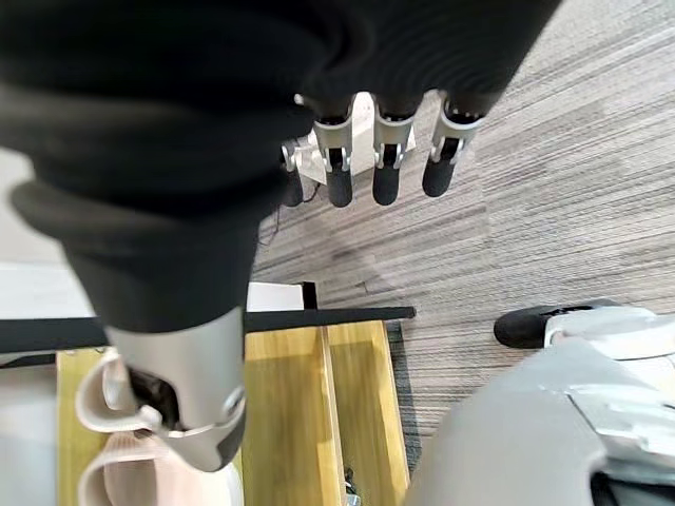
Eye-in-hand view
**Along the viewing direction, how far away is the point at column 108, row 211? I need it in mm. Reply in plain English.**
From where the picture was taken, the point at column 108, row 211 is about 42 millimeters away.

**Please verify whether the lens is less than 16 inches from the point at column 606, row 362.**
yes

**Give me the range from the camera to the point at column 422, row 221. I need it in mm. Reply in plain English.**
Looking through the camera, the point at column 422, row 221 is about 677 millimeters away.

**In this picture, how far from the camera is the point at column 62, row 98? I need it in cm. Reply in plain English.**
The point at column 62, row 98 is at a depth of 3.7 centimeters.

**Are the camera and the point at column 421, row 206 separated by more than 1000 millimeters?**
no

